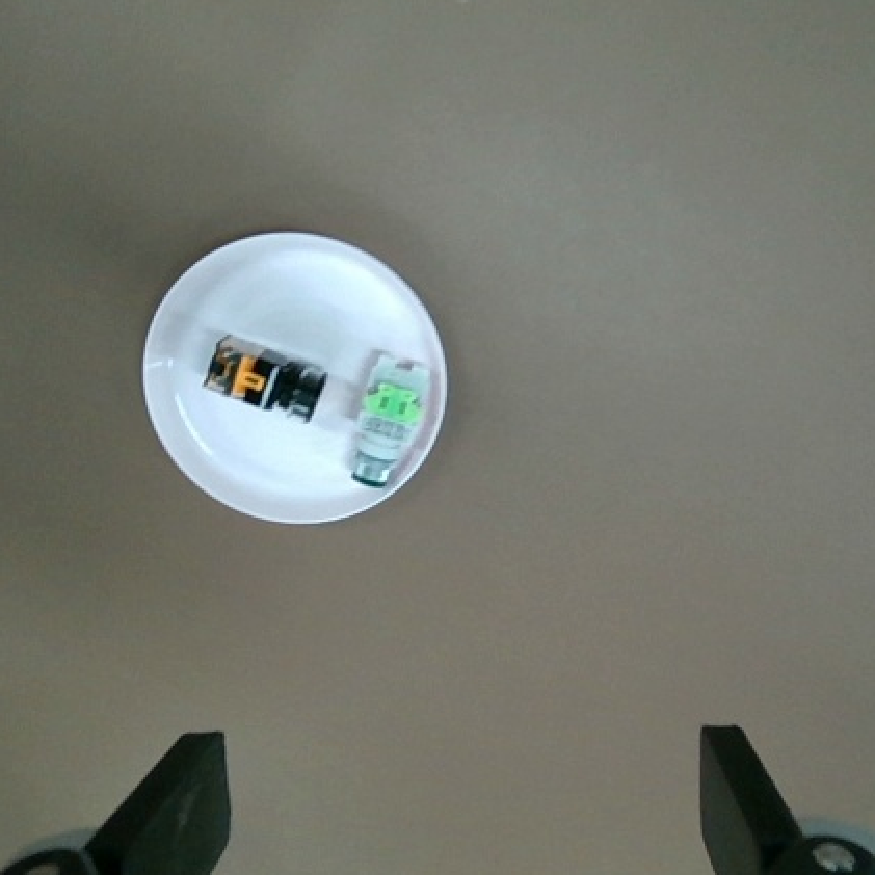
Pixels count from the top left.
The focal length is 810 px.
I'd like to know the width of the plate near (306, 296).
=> 184 millimetres
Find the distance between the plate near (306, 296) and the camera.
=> 495 millimetres
